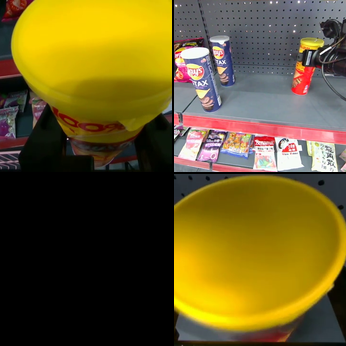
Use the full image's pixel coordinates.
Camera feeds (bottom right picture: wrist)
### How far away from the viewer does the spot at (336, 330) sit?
23.6 cm

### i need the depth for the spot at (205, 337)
22.4 cm

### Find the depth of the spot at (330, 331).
23.5 cm

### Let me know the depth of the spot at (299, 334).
23.3 cm

